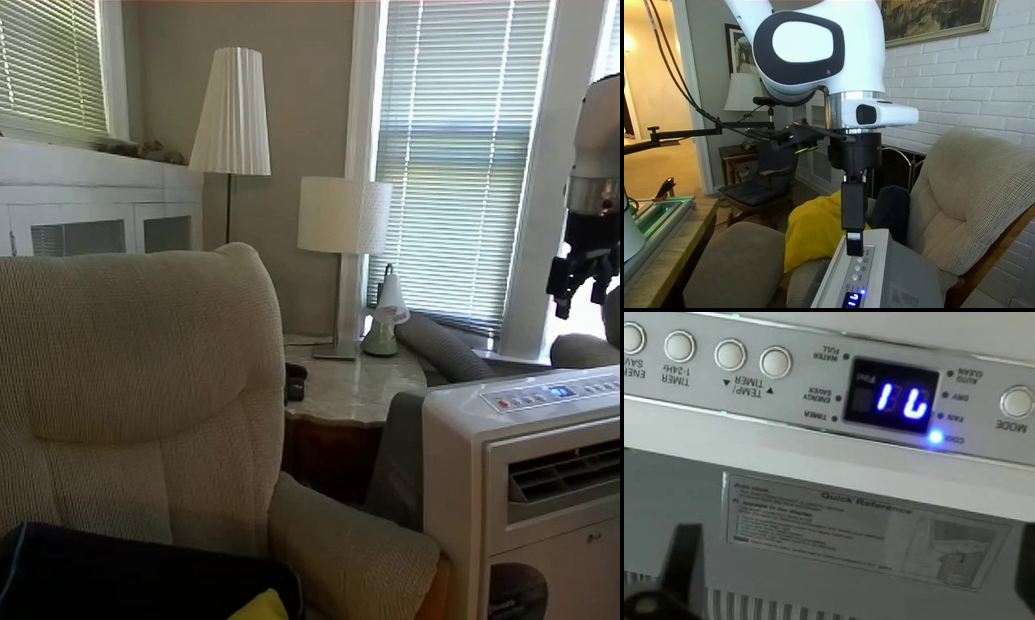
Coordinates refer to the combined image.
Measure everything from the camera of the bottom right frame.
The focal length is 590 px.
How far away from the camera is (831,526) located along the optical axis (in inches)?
13.46

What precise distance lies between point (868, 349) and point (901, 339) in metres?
0.016

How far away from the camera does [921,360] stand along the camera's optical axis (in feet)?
0.935

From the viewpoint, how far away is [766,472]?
0.297m

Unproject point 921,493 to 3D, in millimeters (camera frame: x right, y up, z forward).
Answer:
(44, -14, 298)

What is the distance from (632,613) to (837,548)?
0.817 ft

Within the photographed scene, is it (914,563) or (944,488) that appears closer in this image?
(944,488)

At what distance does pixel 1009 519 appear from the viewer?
32.3 cm

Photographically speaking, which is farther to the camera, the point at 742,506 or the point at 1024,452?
the point at 742,506

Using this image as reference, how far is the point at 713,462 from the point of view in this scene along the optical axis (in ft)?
0.974

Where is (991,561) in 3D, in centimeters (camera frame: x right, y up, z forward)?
(9.0, -5.4, 34.6)

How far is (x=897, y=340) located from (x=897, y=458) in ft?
0.184

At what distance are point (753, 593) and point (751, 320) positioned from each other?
18.9 cm

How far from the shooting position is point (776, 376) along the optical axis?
0.286 metres

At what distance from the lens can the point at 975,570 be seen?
1.154 feet

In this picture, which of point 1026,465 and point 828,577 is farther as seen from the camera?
point 828,577

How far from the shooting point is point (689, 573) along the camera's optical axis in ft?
0.412
